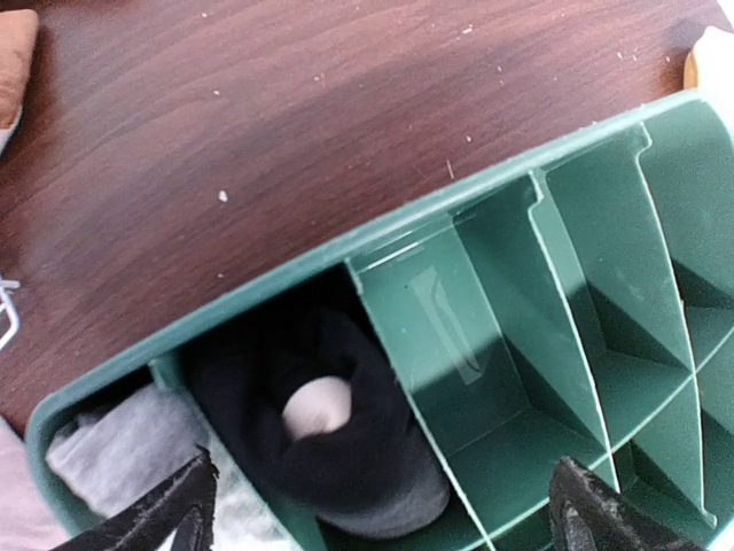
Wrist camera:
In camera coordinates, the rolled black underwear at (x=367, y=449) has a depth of 10.7 cm.
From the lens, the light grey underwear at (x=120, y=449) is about 9.1 cm away.
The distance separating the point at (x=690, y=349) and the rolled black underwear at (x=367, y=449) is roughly 14.9 cm.
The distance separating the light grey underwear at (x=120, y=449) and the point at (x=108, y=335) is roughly 8.9 cm.
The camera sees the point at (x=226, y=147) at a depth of 16.3 cm.
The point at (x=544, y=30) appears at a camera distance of 18.5 cm.
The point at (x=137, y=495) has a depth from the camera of 9.0 cm.
